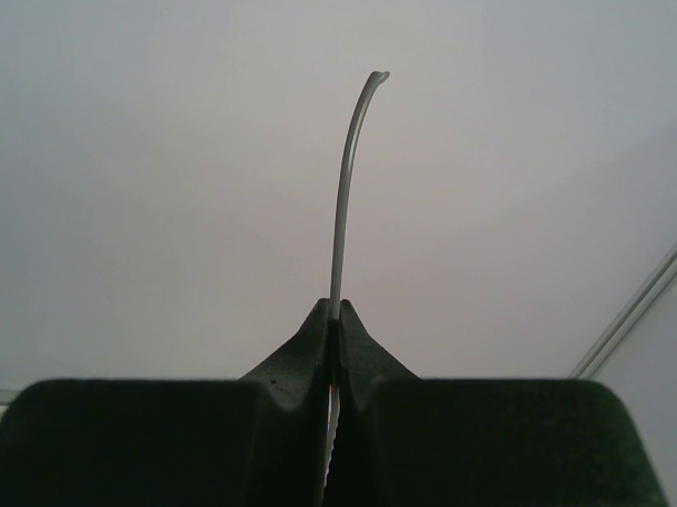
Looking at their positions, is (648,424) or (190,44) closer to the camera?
(190,44)

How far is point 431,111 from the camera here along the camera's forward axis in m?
0.598

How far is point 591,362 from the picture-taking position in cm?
96.0

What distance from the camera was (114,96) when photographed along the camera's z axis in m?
0.530

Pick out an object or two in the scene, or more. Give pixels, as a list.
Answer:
- strap (342,195)

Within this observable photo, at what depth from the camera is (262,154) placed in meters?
0.597

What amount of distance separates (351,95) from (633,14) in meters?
0.391

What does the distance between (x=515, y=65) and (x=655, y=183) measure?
365 mm

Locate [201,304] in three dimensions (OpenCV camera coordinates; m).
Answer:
(-0.229, 0.086, 0.723)

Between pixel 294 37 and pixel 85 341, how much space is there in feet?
1.928

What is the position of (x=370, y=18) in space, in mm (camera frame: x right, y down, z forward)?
(39, -287, 524)

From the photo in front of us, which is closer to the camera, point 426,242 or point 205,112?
point 205,112

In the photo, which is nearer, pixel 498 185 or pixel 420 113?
pixel 420 113

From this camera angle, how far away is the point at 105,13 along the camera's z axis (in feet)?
1.579

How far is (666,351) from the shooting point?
827 millimetres

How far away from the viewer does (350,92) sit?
0.568 meters

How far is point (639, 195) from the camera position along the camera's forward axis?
0.744m

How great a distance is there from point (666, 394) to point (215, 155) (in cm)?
91.5
